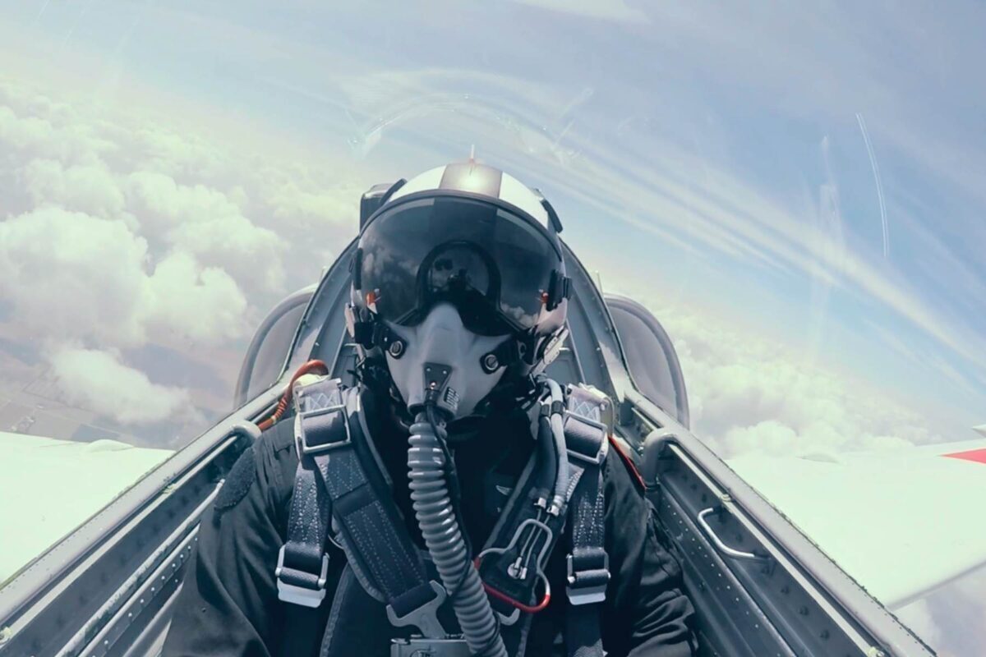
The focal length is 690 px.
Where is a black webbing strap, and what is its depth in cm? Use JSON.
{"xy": [357, 507], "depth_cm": 84.4}
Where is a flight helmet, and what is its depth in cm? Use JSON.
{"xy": [458, 287], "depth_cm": 87.2}
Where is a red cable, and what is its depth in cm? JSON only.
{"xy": [511, 600], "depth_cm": 84.1}
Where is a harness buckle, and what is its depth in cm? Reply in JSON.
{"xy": [297, 589], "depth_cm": 80.7}
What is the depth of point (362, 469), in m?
0.870
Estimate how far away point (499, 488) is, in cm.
91.3
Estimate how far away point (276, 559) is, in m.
0.833
